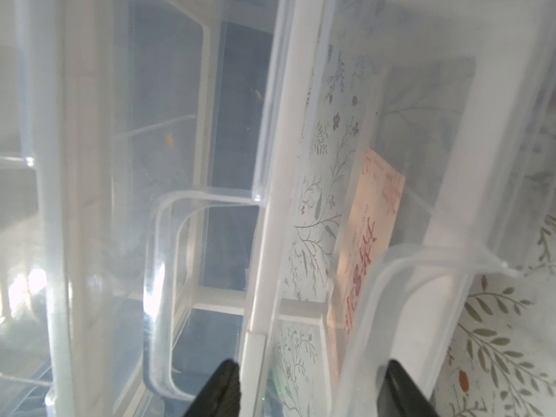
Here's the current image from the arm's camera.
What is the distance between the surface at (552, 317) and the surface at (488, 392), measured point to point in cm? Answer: 5.0cm
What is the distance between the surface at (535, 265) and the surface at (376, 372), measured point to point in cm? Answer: 8.2cm
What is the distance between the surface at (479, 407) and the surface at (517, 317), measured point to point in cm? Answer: 4.9cm
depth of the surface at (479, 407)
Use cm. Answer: 14.3cm
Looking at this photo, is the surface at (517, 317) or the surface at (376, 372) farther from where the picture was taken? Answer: the surface at (517, 317)
